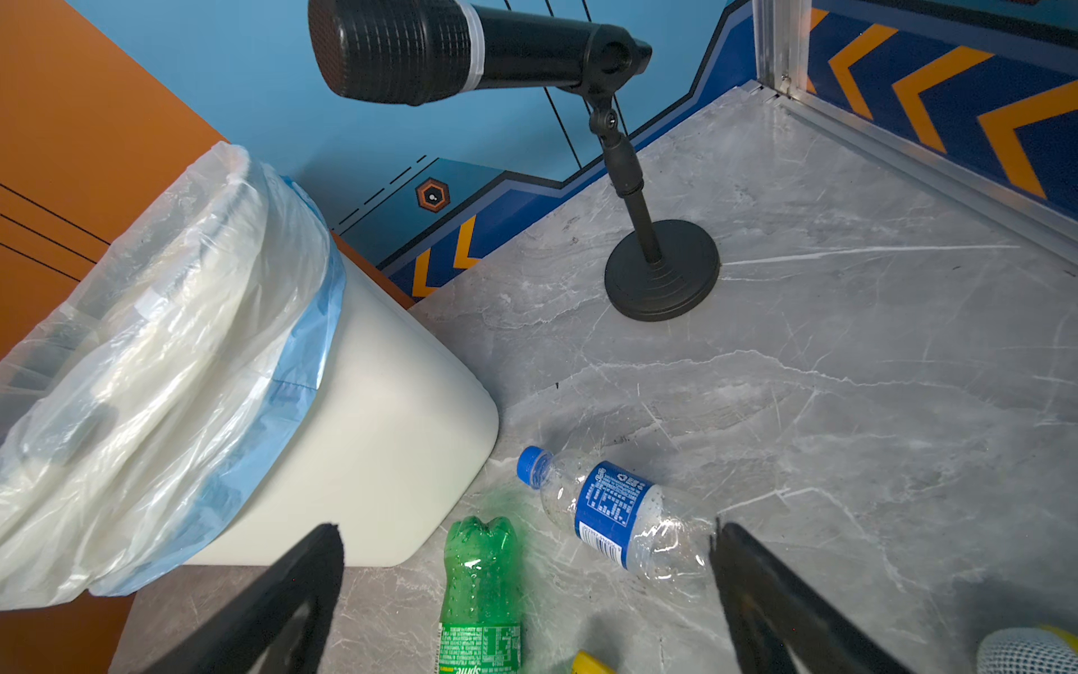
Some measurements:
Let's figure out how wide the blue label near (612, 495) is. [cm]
Close to 4.0 cm.

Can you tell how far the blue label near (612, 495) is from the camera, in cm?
That's 26.2 cm.

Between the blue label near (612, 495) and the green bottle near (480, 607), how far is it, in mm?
Close to 123 mm.

